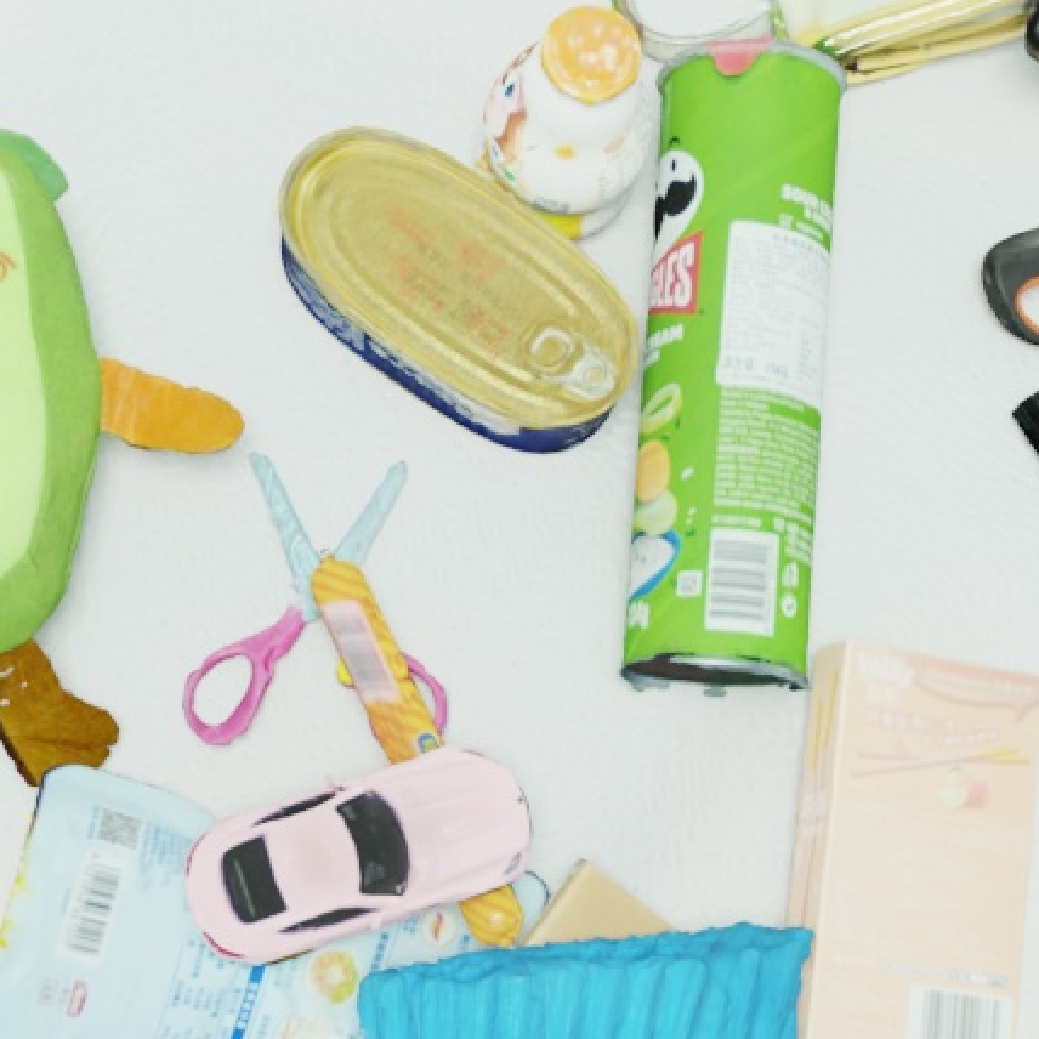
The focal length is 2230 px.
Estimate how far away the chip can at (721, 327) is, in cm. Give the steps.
Opposite edges: (751, 43), (713, 687)
Physical span across the view ≈ 23.9 cm
Apparent span = √((751 - 713)² + (687 - 43)²) = 645 px
Distance = focal length · physical span / apparent span = 2230 · 23.9 / 645 = 82.6 cm
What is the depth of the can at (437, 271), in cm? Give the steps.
Opposite edges: (290, 166), (617, 405)
Physical span across the view ≈ 15.2 cm
Apparent span = √((617 - 290)² + (405 - 166)²) = 405 px
Distance = focal length · physical span / apparent span = 2230 · 15.2 / 405 = 83.7 cm
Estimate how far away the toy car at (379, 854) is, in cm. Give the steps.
Opposite edges: (190, 912), (526, 799)
Physical span across the view ≈ 12.2 cm
Apparent span = √((526 - 190)² + (912 - 799)²) = 354 px
Distance = focal length · physical span / apparent span = 2230 · 12.2 / 354 = 76.9 cm
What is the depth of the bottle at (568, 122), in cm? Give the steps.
Opposite edges: (575, 6), (575, 239)
Physical span across the view ≈ 8.5 cm
Apparent span = 239 - 6 = 233 px
Distance = focal length · physical span / apparent span = 2230 · 8.5 / 233 = 81.4 cm
